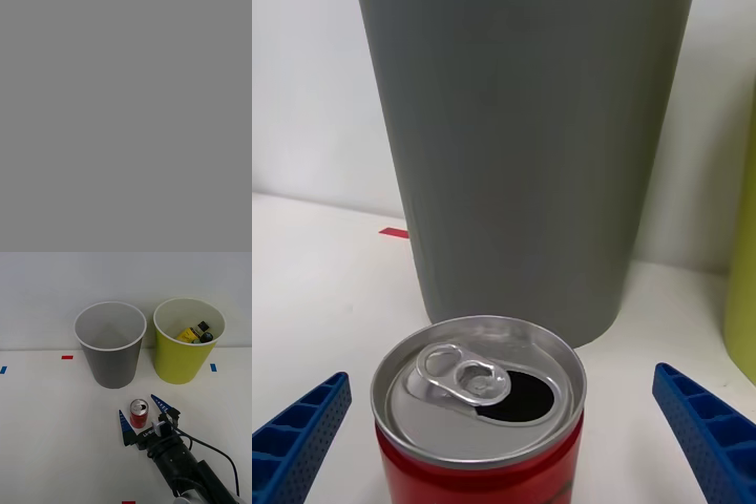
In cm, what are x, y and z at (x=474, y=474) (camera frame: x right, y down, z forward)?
(-0.6, 4.5, 8.1)

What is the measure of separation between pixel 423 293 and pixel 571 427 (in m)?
0.225

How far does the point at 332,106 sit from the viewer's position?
19.21 inches

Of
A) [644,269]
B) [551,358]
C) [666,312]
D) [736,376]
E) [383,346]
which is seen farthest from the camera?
[644,269]

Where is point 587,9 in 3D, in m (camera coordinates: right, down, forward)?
(0.035, -0.102, 0.175)

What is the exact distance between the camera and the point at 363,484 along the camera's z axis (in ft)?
0.608

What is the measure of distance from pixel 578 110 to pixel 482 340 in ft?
0.425

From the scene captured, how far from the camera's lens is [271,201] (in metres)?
0.582

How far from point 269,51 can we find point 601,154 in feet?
1.549

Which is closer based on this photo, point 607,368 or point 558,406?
point 558,406

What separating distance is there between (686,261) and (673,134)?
0.118 meters

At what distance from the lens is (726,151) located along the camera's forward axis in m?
0.333

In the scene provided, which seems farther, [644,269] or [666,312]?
[644,269]

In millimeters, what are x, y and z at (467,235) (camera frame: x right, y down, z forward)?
(-21, -9, 234)

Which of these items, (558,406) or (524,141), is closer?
(558,406)

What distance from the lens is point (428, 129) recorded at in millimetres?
212

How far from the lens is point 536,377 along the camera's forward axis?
0.103 metres

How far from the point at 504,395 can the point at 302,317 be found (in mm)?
268

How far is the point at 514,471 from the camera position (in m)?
0.082

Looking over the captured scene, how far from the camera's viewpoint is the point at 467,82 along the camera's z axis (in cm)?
19.0

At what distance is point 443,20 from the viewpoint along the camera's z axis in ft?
0.584

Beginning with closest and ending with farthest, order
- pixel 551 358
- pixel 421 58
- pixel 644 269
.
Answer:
pixel 551 358 < pixel 421 58 < pixel 644 269

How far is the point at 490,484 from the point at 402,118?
7.47 inches
